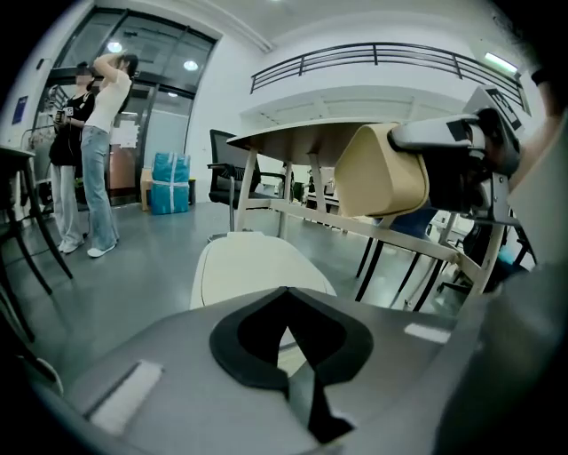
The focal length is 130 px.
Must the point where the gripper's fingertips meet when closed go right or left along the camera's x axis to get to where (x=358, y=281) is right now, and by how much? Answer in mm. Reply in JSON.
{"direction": "right", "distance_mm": 554}

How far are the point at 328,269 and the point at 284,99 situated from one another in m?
3.080

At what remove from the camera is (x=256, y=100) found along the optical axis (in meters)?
2.368

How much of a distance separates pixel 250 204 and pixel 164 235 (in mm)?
1067

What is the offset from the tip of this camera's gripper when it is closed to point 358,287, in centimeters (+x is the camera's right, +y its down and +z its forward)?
(51.2, 40.5, 74.1)

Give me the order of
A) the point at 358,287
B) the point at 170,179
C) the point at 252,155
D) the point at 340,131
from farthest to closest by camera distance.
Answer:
the point at 170,179 > the point at 358,287 > the point at 252,155 > the point at 340,131

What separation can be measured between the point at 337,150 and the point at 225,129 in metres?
3.304

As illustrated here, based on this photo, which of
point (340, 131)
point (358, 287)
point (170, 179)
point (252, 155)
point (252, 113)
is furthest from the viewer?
point (252, 113)

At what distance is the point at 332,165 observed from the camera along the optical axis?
0.802m

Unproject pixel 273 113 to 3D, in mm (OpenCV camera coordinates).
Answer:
(-342, -3038, 3049)

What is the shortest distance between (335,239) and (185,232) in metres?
1.760

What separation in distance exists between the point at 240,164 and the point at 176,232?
945mm

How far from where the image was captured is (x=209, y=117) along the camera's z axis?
221.8 centimetres

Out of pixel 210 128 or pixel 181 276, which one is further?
pixel 210 128

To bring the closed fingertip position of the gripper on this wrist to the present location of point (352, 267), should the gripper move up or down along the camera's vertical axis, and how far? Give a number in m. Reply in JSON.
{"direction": "down", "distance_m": 0.331}

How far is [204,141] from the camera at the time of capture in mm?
2346

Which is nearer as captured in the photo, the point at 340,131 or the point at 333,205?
the point at 340,131

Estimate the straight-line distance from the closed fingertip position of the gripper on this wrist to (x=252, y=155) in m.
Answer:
0.689

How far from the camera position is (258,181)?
49.29 inches

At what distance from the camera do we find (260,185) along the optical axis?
3.617 m

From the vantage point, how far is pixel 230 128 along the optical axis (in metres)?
2.681

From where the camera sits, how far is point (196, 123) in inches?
81.13

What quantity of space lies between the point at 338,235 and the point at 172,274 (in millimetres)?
1886

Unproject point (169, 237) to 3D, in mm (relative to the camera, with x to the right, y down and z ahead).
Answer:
(-1092, 127, 1026)

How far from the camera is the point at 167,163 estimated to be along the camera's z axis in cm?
134.8

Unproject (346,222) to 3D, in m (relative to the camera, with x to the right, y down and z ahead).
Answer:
(0.267, -0.007, 0.565)

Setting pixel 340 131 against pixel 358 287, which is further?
pixel 358 287
